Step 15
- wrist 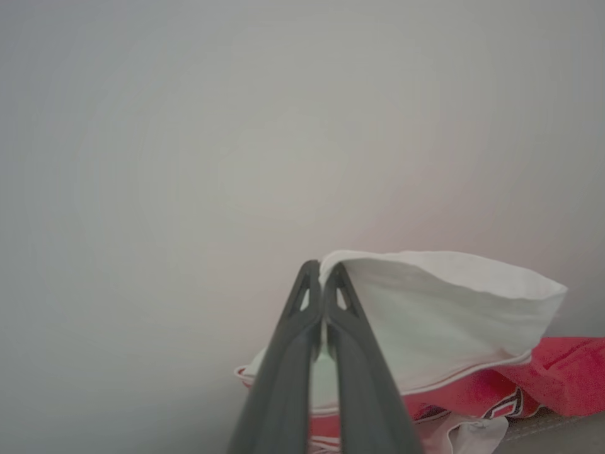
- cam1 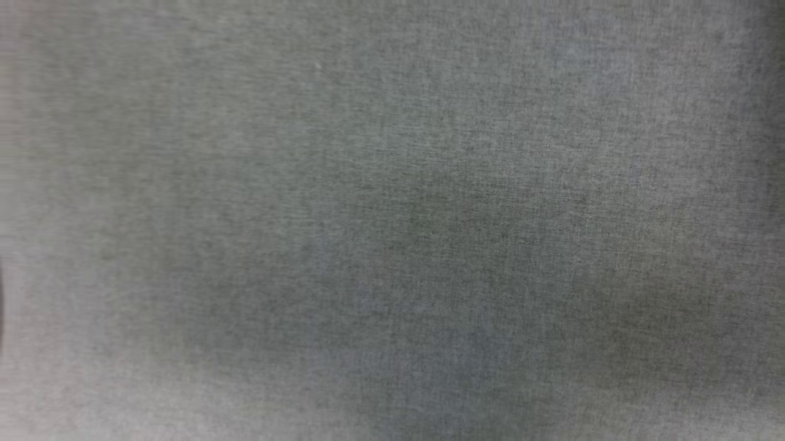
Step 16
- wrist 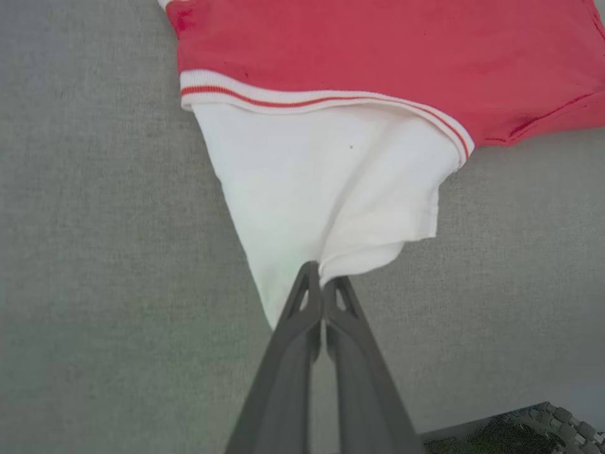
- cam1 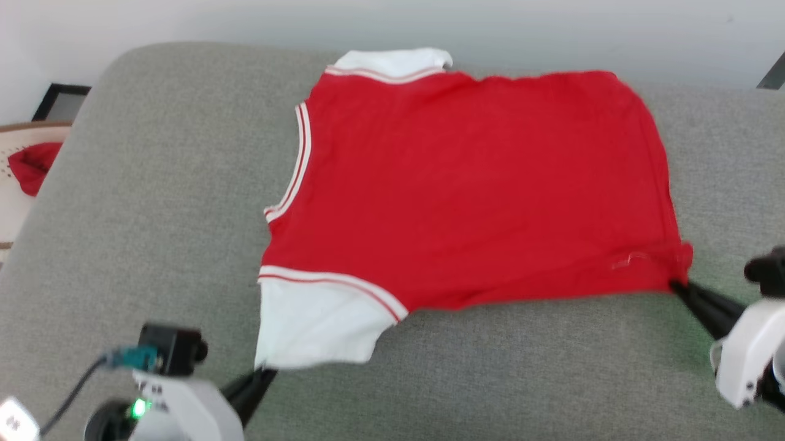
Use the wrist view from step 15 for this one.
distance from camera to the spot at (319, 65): 206 millimetres
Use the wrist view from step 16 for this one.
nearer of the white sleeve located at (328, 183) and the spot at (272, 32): The white sleeve located at (328, 183)
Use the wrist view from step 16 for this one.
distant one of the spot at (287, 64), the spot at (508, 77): The spot at (508, 77)
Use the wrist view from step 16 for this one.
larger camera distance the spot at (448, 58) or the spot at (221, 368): The spot at (448, 58)
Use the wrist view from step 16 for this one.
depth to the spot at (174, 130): 179 millimetres
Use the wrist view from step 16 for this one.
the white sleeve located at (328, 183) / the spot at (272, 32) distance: 108 millimetres
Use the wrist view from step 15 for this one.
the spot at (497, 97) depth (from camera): 218 millimetres
